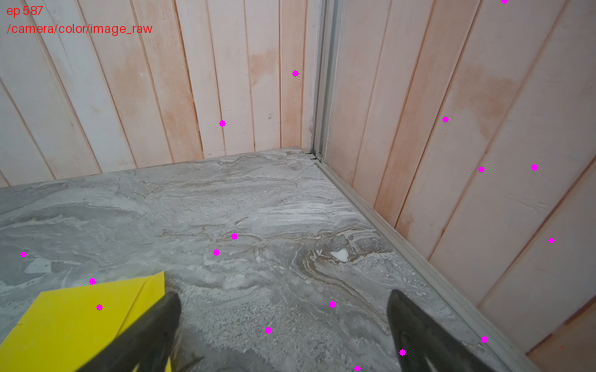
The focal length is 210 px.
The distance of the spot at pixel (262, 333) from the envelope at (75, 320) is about 7 inches.
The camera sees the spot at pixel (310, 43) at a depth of 18 inches.
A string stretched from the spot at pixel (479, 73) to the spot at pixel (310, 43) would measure 13 inches.
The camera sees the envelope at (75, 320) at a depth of 7 inches.
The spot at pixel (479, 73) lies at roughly 9 inches from the camera.
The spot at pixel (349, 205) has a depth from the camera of 14 inches.
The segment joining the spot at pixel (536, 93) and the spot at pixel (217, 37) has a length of 18 inches.
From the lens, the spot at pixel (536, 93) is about 8 inches away.
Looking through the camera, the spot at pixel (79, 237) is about 11 inches away.
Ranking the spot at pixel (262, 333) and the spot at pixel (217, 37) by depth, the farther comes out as the spot at pixel (217, 37).
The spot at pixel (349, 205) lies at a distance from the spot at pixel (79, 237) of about 15 inches.
